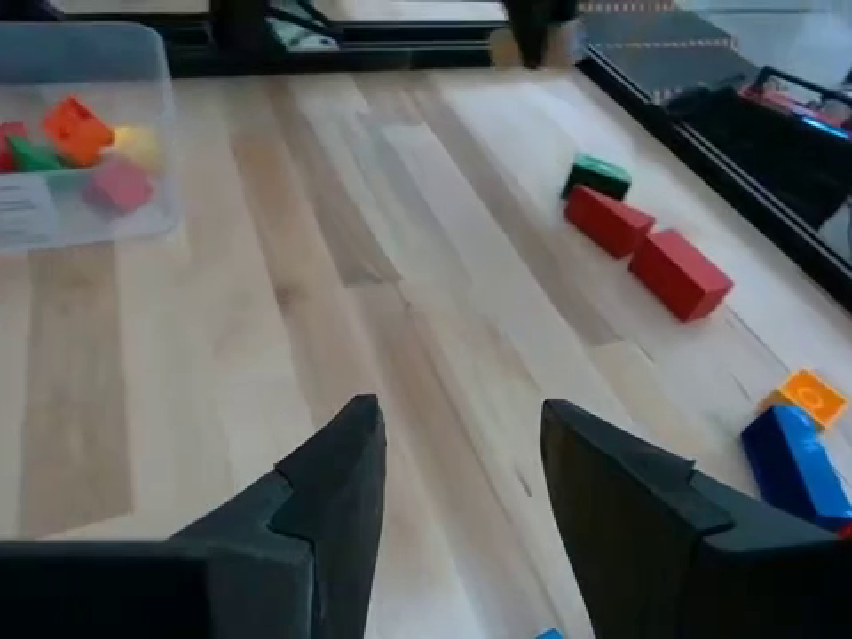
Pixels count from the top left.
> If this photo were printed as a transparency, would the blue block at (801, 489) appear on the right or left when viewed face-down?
left
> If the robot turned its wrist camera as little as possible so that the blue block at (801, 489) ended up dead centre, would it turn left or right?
right
